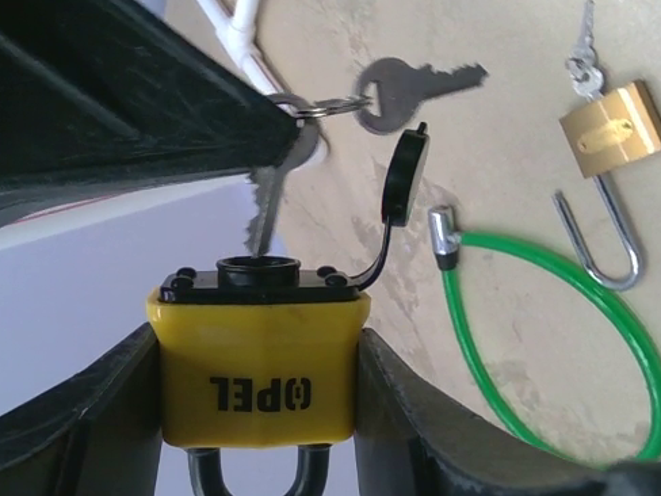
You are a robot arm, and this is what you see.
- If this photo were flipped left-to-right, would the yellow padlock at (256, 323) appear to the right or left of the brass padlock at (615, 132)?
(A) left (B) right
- B
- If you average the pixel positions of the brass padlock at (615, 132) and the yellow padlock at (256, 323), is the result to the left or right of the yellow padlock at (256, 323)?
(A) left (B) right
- B
